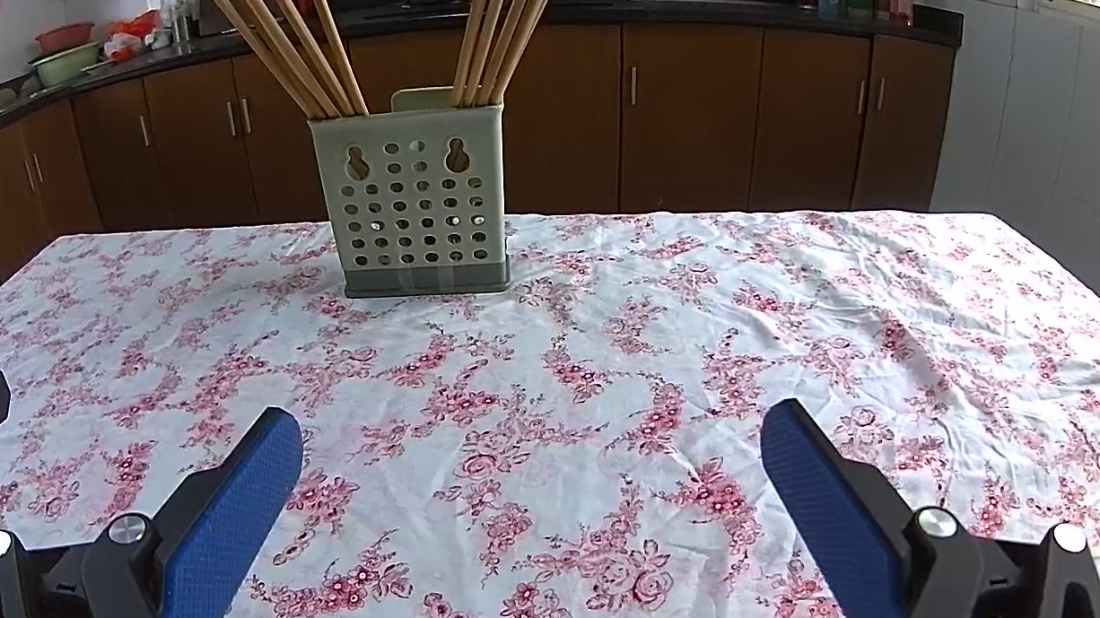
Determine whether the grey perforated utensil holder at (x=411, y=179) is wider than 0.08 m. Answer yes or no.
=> Yes.
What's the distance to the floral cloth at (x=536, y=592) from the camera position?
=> The camera is 201 mm from the floral cloth at (x=536, y=592).
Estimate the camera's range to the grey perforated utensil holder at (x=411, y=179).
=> About 369 mm from the camera.
